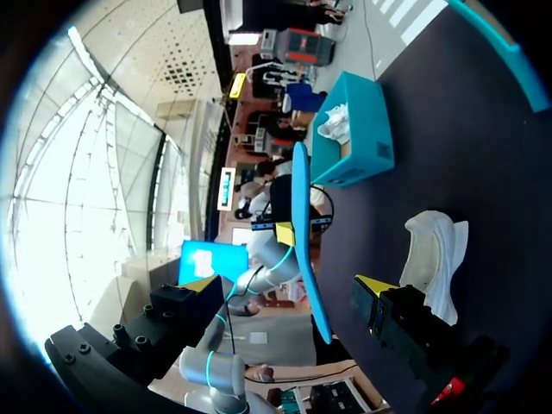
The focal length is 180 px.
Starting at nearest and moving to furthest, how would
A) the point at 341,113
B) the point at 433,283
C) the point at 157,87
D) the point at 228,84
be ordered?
the point at 433,283 < the point at 341,113 < the point at 157,87 < the point at 228,84

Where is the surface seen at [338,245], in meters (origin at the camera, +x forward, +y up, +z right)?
(0.764, -0.145, 0.220)

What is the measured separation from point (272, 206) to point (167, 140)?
21.390 feet

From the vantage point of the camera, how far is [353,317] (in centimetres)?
54.5

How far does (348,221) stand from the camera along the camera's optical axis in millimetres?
684

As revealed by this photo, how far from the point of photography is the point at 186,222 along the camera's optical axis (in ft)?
19.10

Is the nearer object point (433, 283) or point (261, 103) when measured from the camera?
point (433, 283)

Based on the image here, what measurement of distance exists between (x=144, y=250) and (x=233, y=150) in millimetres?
4959

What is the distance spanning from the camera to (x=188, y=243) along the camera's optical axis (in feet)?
4.82

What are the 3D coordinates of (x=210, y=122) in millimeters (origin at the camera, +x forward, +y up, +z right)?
(5941, 3471, -2975)

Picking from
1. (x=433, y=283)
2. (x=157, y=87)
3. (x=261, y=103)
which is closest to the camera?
(x=433, y=283)

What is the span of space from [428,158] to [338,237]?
532mm

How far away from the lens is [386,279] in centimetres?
41.5

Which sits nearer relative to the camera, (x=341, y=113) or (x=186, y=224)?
(x=341, y=113)

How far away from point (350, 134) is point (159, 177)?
20.165 feet

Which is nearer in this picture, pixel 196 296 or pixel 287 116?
pixel 196 296

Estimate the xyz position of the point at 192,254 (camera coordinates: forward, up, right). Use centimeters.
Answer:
(144.9, -37.7, -85.9)

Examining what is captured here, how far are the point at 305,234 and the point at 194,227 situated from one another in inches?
265.63

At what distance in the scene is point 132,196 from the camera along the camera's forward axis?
12.034ft

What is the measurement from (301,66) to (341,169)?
4.77m

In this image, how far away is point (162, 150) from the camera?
469.2 centimetres

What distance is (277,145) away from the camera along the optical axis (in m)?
5.18

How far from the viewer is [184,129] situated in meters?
5.01
